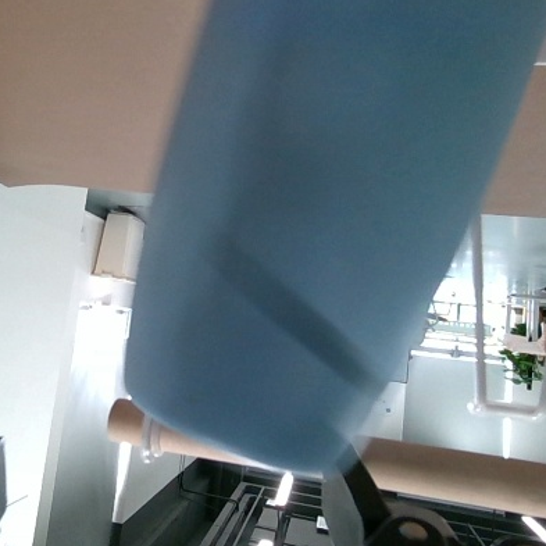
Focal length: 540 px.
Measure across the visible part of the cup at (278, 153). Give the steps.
Real span: about 6.1 cm
Edge pixels: (175, 117), (469, 220)
Span in pixels = sqrt((469 - 175)^2 + (220 - 117)^2) = 312 px
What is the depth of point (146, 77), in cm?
30.3
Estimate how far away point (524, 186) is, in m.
0.41
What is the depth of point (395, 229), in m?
0.10
